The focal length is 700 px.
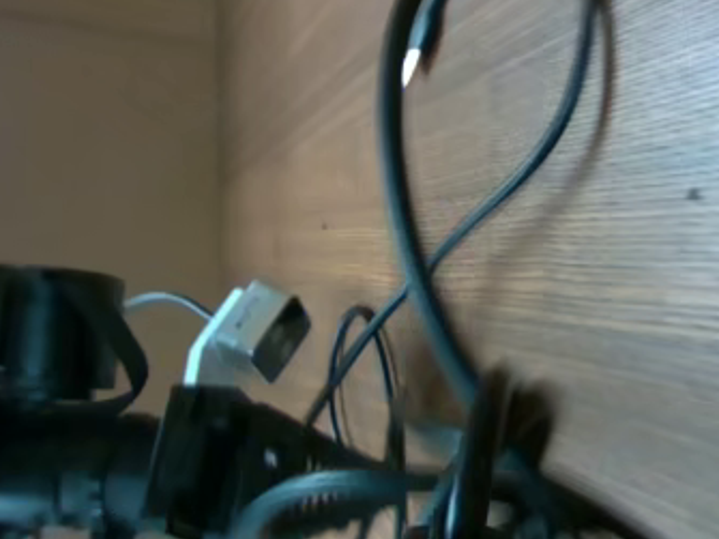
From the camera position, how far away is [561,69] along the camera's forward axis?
0.835ft

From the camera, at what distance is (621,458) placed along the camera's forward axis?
226 mm

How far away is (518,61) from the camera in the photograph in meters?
0.280

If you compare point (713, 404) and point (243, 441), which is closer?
point (713, 404)

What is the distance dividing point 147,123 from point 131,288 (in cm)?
19.3

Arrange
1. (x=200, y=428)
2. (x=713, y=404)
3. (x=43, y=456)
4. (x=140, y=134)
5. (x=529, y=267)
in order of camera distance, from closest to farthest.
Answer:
(x=713, y=404)
(x=529, y=267)
(x=200, y=428)
(x=43, y=456)
(x=140, y=134)

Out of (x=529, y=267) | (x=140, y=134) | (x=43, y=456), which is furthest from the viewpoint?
(x=140, y=134)

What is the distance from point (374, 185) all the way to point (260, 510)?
0.202 metres

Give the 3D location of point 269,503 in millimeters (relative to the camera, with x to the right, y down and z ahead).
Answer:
(-38, 103, 310)

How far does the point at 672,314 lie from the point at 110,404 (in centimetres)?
27.0

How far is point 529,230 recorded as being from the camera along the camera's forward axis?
0.276 m

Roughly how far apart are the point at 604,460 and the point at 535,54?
15.7 cm

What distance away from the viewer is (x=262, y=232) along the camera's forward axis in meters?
0.692

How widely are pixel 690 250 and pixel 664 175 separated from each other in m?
0.026

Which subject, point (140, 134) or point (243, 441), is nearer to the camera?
point (243, 441)

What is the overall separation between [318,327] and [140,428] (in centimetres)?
21.1

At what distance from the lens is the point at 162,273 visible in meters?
0.872

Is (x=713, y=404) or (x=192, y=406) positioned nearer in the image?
(x=713, y=404)

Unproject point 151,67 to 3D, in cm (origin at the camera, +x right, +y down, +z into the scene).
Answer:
(-23.4, -23.1, 85.8)

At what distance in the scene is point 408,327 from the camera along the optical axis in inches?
15.14

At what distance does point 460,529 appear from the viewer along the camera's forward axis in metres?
0.087

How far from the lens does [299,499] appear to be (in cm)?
31.4

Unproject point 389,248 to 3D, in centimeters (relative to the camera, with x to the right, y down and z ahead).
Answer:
(1.9, -1.2, 40.8)
